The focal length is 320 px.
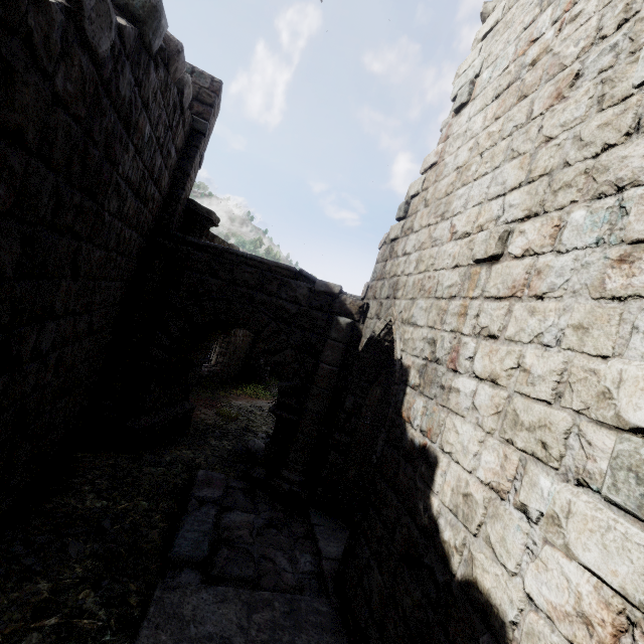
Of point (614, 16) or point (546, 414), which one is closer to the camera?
point (546, 414)

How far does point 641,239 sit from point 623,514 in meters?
1.69

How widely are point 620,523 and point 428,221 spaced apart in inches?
178

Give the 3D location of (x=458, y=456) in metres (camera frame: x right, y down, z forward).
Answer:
(1.31, 1.29, 3.10)

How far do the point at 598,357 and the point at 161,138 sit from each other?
646cm

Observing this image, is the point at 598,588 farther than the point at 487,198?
No

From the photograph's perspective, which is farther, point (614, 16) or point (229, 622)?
point (229, 622)

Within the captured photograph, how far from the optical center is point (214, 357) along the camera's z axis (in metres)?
16.2

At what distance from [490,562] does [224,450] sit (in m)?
7.54

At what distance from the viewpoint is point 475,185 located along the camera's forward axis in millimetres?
4285

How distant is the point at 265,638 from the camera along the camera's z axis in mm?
3611

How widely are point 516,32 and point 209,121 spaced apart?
618 centimetres

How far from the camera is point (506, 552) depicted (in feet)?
7.73

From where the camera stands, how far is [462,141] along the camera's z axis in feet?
16.5

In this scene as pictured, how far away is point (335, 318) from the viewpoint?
21.9 feet

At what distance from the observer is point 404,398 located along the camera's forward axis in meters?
4.37

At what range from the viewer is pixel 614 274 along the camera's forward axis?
7.31 feet

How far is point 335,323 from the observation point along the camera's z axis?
6637 mm

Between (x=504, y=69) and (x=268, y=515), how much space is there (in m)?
7.95

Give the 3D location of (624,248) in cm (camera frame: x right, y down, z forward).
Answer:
(208, -51, 222)

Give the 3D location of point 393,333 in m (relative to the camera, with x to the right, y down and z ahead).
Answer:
(1.17, 0.19, 5.23)

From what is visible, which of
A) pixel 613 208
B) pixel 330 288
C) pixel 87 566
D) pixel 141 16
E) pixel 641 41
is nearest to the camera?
pixel 613 208

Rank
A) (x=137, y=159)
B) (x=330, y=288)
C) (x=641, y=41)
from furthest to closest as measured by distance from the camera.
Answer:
1. (x=330, y=288)
2. (x=137, y=159)
3. (x=641, y=41)
